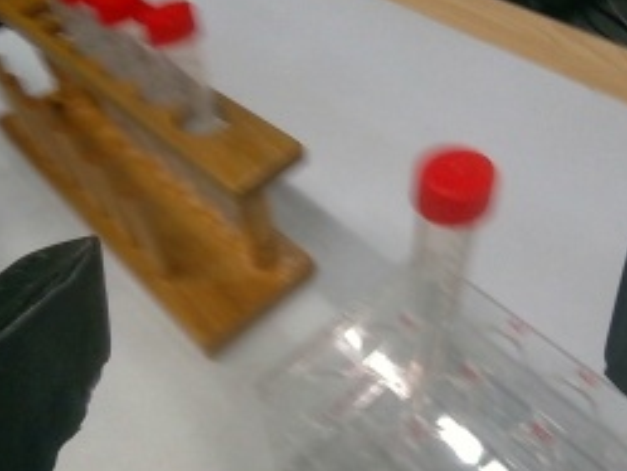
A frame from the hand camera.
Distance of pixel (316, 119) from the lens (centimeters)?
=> Depth: 36.3cm.
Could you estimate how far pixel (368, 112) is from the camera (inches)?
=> It's about 14.4in away.
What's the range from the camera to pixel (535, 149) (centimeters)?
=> That's 33.1cm.
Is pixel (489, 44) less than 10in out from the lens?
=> No
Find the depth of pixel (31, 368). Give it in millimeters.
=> Estimated at 67mm.
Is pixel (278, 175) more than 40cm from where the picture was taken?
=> No
